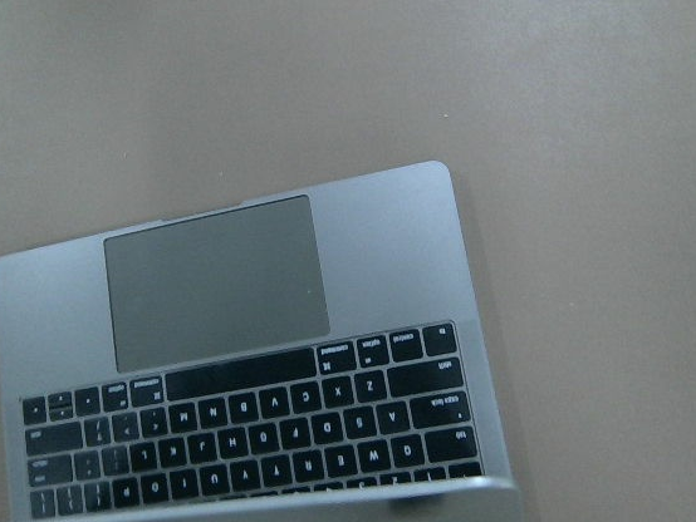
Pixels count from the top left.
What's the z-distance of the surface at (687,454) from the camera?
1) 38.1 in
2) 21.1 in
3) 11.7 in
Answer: 3) 11.7 in
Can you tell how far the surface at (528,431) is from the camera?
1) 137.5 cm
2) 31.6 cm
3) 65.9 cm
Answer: 2) 31.6 cm
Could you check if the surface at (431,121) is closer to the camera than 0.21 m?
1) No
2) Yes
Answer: 1) No
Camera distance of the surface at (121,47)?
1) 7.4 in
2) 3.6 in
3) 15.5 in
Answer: 3) 15.5 in
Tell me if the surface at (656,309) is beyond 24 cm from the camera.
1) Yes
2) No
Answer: 1) Yes
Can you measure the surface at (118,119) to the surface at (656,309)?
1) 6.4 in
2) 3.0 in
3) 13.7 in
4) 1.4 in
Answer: 3) 13.7 in
